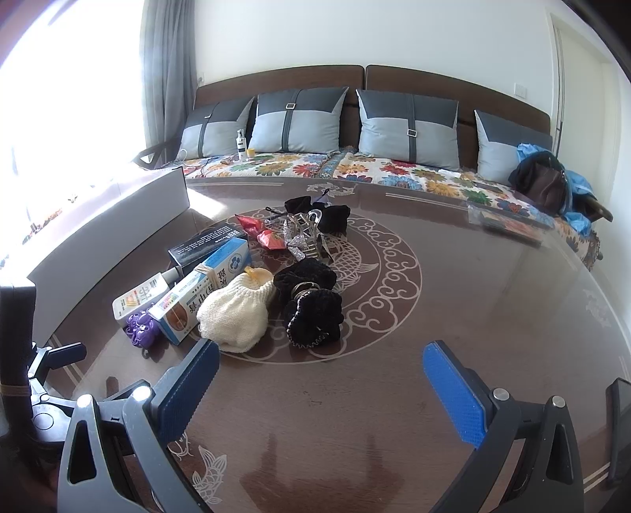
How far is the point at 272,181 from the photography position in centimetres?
60.7

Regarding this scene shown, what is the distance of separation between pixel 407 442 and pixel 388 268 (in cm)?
21.5

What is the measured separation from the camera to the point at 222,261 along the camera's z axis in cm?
25.0

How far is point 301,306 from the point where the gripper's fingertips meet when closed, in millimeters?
74

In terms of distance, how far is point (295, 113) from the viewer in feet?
3.74

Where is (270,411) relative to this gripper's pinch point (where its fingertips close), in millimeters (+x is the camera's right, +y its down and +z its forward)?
(-40, 74, 37)

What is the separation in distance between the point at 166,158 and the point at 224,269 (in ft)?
5.91

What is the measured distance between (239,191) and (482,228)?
56.5 centimetres

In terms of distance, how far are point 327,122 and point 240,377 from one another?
131.6 centimetres

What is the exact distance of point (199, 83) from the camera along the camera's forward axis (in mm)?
1372

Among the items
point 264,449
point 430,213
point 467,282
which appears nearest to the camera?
point 264,449

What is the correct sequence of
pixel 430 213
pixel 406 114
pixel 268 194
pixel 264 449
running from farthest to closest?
1. pixel 406 114
2. pixel 268 194
3. pixel 430 213
4. pixel 264 449

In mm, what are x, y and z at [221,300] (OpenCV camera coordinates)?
(-87, 26, 202)

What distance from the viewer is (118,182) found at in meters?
0.47

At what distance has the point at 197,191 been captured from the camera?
0.59 m

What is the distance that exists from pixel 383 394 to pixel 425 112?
4.453 feet

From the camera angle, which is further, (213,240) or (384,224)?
(384,224)

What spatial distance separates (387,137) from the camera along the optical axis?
1077mm

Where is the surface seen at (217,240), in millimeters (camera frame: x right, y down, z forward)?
(-134, -39, 300)

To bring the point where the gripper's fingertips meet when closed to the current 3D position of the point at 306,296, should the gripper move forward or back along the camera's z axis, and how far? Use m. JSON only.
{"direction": "forward", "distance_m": 0.079}

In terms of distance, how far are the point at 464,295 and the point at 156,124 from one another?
6.932 ft

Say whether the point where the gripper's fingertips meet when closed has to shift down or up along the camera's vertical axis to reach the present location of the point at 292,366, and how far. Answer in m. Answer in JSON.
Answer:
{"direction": "down", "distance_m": 0.047}

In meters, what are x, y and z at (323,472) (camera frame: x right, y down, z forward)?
(0.003, 0.142, 0.126)

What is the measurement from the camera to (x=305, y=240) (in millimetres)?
308

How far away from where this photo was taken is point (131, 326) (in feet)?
0.67

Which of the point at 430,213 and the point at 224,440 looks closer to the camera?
the point at 224,440

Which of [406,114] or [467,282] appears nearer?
[467,282]
